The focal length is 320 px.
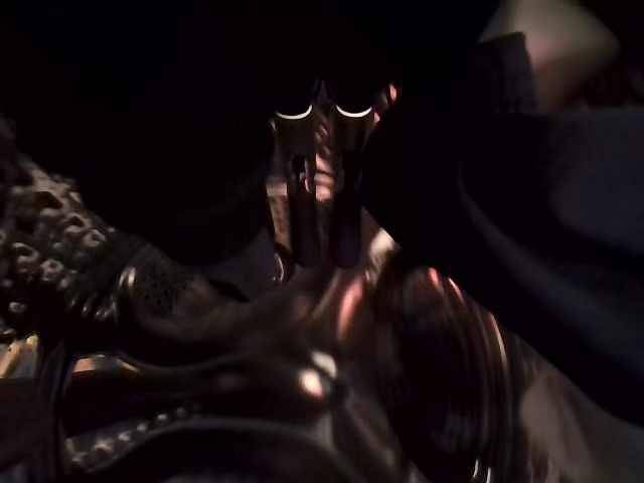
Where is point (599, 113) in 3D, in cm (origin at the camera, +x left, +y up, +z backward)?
(-5.6, 2.7, -6.0)

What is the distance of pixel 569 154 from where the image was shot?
64mm

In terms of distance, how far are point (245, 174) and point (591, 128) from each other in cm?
6.9

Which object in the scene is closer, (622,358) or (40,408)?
(622,358)

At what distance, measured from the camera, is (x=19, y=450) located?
88mm

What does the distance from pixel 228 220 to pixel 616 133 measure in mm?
81

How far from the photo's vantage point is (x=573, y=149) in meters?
0.063

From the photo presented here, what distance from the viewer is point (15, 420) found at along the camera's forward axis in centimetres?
9.2

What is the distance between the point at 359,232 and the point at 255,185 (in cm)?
4.6

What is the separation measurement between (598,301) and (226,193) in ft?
0.249

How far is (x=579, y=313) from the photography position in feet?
0.201

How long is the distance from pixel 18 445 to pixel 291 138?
0.115 m

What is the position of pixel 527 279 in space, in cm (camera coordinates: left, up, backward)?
(-4.6, -0.5, -6.7)

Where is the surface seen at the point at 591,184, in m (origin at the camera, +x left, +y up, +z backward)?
(-0.055, 0.014, -0.061)

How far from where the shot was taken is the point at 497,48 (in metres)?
0.079

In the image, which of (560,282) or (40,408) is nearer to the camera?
(560,282)

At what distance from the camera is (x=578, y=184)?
63 mm

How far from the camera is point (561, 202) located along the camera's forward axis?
6.5 cm

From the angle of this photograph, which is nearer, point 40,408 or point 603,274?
point 603,274

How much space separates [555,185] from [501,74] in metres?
0.036

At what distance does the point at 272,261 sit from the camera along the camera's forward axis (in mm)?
102
